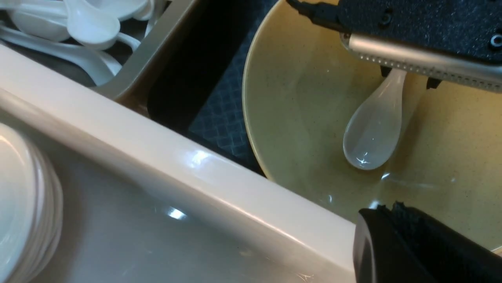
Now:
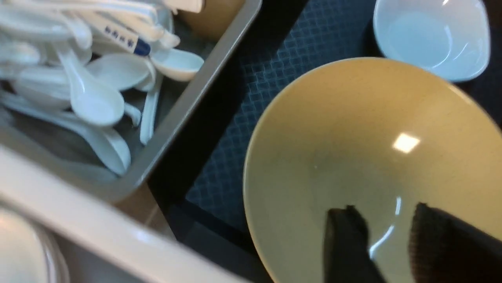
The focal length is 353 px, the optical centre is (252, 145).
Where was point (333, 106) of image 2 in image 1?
hidden
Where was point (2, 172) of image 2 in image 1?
out of view
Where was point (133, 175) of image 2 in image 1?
[122, 78]
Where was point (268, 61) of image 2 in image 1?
out of view
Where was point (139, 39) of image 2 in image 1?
out of view
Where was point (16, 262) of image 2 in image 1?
[3, 172]
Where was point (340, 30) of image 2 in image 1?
out of view
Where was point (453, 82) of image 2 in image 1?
hidden
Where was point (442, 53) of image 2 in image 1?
out of view
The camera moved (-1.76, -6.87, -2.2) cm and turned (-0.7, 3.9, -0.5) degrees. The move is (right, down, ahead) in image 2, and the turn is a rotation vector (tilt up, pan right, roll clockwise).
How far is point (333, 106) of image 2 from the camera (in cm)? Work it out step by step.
Same point in image 1: hidden, so can't triangulate
Depth by eye: about 31.8 cm
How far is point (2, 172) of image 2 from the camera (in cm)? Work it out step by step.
Same point in image 1: out of view, so can't triangulate
Depth by eye: about 20.2 cm
